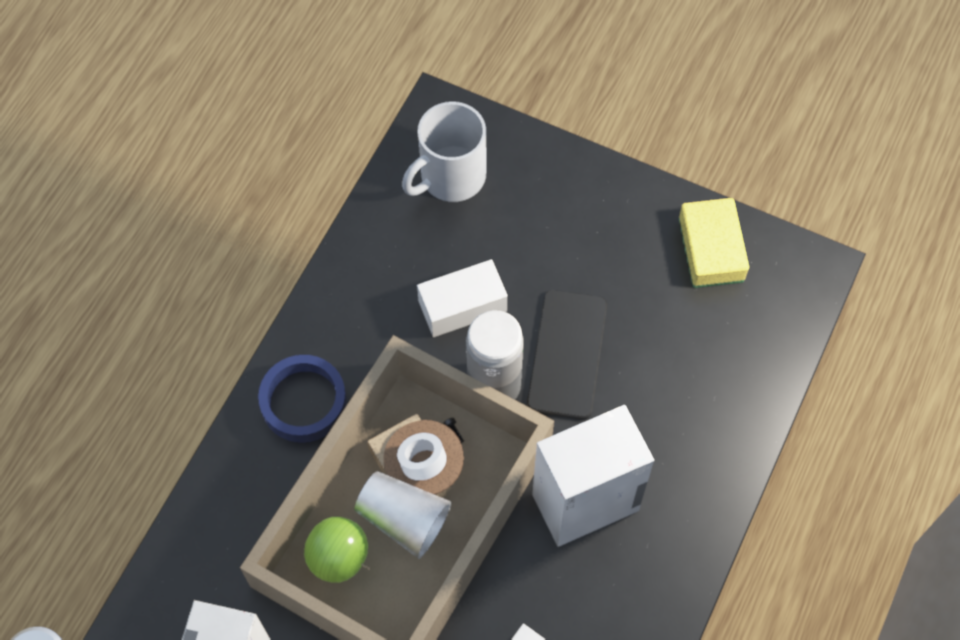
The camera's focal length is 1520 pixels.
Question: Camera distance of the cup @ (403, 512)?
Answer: 1.57 meters

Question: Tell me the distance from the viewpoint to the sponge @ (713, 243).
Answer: 1.74 meters

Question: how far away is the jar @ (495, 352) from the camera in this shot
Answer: 1.57 meters

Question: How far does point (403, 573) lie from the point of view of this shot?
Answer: 1.62 meters

